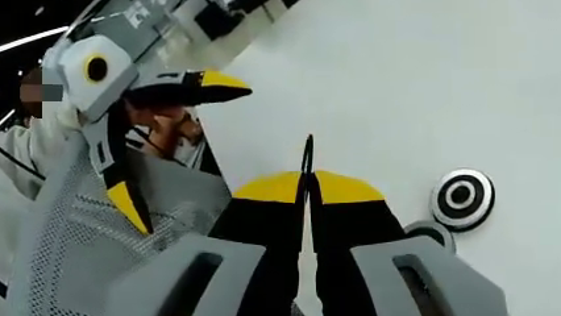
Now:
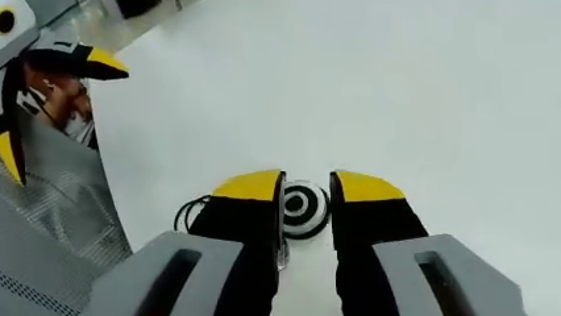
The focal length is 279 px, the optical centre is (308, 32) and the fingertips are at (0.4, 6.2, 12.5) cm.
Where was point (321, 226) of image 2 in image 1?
[485, 216]
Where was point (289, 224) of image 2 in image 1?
[453, 217]
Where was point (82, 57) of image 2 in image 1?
[194, 84]
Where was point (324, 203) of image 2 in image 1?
[489, 191]
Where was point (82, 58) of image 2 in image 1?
[194, 85]
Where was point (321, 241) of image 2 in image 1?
[483, 232]
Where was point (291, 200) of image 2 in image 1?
[456, 191]
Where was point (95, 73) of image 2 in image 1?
[213, 96]
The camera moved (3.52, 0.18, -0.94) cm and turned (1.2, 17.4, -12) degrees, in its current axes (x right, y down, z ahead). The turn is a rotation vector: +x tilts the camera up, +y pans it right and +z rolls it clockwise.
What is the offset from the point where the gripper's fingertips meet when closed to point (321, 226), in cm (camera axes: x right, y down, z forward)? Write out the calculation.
Same point in image 1: (485, 216)
Lens distortion: too large to triangulate
Depth by eye ≈ 15.1 cm
Right of the camera ≈ 0.8 cm
Down from the camera ≈ 12.7 cm
From the fingertips = (right, down, depth) − fingertips = (0.8, 12.7, 15.1) − (0.4, 6.2, 12.5) = (0.4, 6.5, 2.6) cm
Would the fingertips close on that exact spot? no
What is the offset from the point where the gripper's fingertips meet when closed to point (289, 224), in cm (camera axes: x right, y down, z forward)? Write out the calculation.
Same point in image 1: (453, 217)
Lens distortion: too large to triangulate
Depth by eye ≈ 14.9 cm
Right of the camera ≈ -1.3 cm
Down from the camera ≈ 12.4 cm
From the fingertips = (right, down, depth) − fingertips = (-1.3, 12.4, 14.9) − (0.4, 6.2, 12.5) = (-1.7, 6.2, 2.4) cm
Would the fingertips close on that exact spot? no
